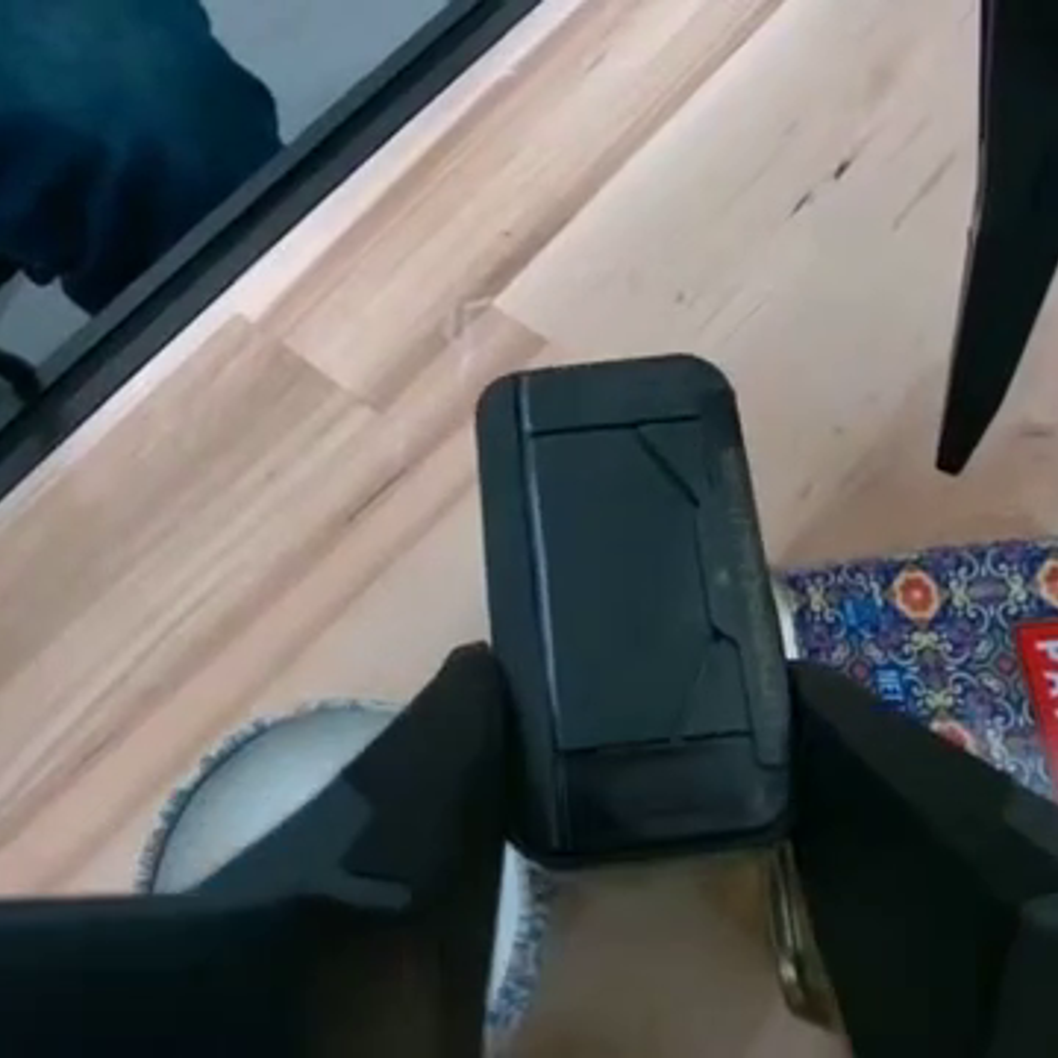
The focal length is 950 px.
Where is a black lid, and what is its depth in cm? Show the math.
Position in the image: (624, 589)
Edge pixels: (609, 364), (659, 855)
Size in the image = sqrt((659 - 609)^2 + (855 - 364)^2) = 494 px
True size ≈ 5.5 cm
Depth = focal length * true size / size in the image = 950 * 5.5 / 494 = 10.6 cm
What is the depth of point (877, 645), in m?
0.137
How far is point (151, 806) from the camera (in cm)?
17.8
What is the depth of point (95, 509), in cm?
20.2
